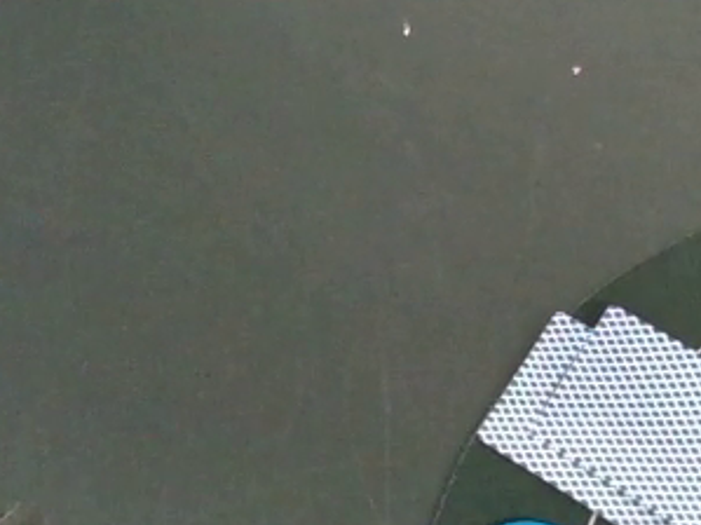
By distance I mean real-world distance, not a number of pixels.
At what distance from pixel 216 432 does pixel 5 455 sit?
6.9 centimetres

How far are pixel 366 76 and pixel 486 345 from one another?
0.483 ft

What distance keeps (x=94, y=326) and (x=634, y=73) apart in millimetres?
273

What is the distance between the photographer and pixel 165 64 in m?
0.428

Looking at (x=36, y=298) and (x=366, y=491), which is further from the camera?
(x=36, y=298)

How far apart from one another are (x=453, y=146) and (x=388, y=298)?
0.085 m

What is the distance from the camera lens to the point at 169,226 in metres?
0.380

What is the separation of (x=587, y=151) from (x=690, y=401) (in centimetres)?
13.0

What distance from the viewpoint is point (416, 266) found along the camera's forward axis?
373mm

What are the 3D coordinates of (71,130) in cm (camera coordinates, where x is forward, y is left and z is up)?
(40.5, 11.6, 5.6)

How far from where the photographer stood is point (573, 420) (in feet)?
1.101

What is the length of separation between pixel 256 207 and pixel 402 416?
0.109 metres

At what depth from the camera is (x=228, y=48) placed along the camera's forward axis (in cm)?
43.6

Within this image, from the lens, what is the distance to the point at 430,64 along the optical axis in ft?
1.431

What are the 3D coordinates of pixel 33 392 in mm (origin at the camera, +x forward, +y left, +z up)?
(340, 109, -45)

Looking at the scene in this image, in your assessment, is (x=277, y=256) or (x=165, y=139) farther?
(x=165, y=139)

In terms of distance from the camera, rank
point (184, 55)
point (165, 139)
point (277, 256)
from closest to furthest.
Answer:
point (277, 256) < point (165, 139) < point (184, 55)

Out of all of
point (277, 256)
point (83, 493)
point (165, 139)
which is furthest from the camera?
point (165, 139)

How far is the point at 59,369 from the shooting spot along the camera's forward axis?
344 mm

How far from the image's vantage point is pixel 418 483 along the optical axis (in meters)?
0.323

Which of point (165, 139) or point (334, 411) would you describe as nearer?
point (334, 411)

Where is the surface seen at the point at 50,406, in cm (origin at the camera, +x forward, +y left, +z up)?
(33.6, 10.3, -5.0)

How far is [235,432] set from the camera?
0.333m
